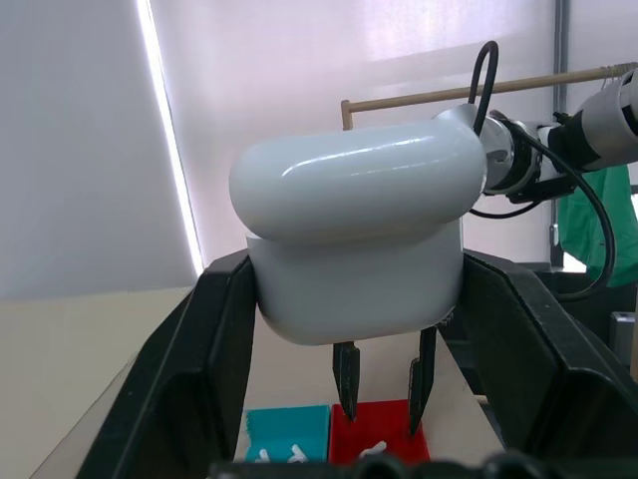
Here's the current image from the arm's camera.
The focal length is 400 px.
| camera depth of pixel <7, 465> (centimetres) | 34.0 |
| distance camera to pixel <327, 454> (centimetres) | 29.0 |
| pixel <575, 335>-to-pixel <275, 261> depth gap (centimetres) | 2.6 |
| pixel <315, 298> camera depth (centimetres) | 9.1 |
